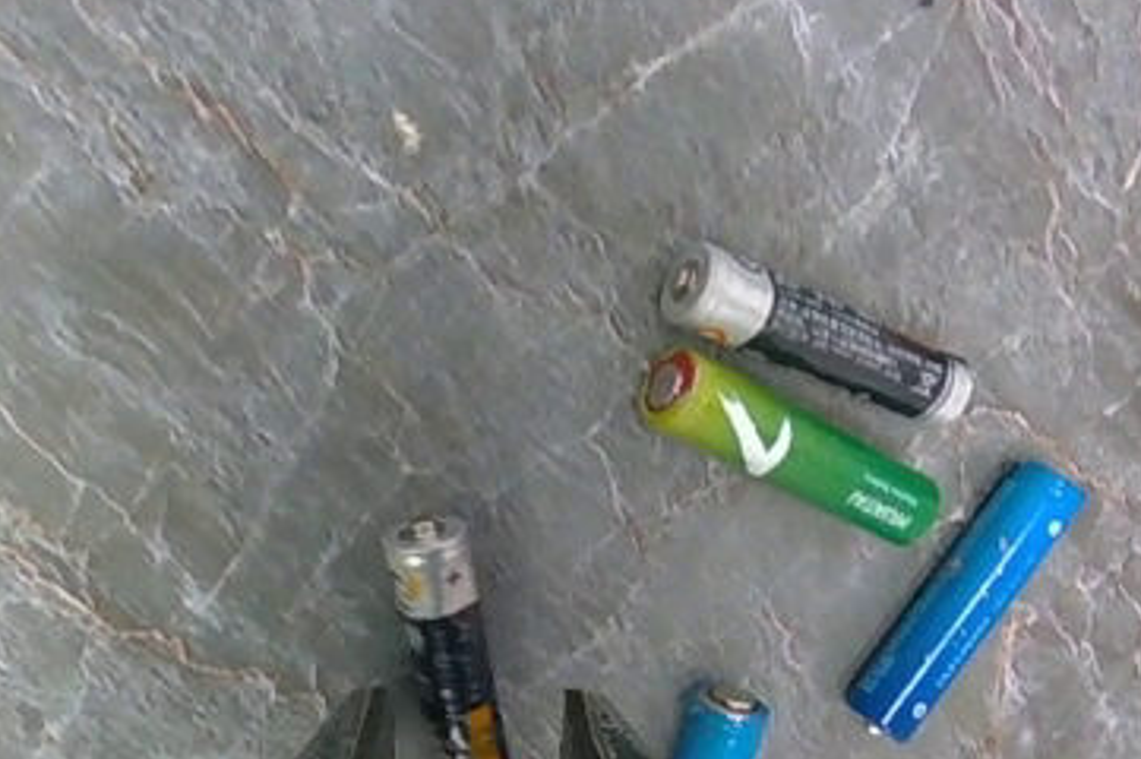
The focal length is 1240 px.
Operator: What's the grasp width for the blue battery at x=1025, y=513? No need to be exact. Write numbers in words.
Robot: One centimetre.
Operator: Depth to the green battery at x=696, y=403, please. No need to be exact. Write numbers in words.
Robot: Fourteen centimetres.
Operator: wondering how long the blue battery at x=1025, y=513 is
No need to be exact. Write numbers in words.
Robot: Four centimetres.
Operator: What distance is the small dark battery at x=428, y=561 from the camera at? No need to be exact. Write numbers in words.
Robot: Fourteen centimetres.
